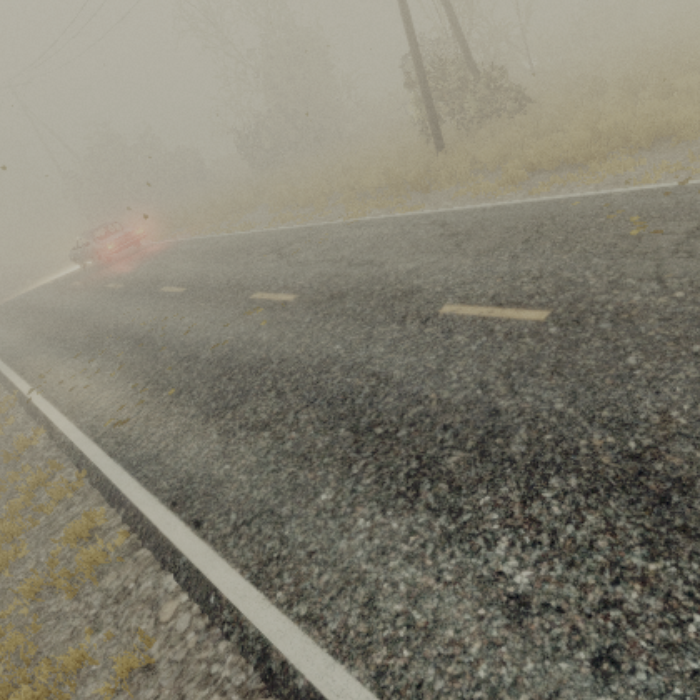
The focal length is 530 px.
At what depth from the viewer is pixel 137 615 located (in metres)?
4.91

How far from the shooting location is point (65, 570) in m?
5.75

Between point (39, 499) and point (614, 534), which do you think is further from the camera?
point (39, 499)

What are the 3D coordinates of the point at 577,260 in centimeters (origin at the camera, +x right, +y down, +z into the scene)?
(274, -107, 603)

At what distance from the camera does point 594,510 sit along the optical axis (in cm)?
332

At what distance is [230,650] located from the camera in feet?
13.4

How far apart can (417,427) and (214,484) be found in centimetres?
222

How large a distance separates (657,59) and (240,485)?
16.4 m

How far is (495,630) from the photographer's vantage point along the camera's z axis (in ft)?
10.1

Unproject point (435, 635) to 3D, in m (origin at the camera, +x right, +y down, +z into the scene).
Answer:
(0.52, 1.66, 3.25)

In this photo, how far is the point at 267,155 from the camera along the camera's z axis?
31.6m

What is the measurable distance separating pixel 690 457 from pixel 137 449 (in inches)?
245

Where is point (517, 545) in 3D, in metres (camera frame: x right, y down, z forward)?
(1.08, 1.23, 3.41)

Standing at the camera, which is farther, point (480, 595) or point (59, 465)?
point (59, 465)

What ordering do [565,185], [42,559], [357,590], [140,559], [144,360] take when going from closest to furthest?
[357,590] → [140,559] → [42,559] → [565,185] → [144,360]

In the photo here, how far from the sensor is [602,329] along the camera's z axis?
4.71 m

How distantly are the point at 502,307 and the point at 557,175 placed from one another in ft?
16.3

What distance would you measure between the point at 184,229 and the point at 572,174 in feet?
66.4

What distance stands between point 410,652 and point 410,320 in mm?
3991

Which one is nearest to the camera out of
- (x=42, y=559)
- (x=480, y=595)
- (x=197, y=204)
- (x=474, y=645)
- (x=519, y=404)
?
(x=474, y=645)

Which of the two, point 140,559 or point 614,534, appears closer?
point 614,534
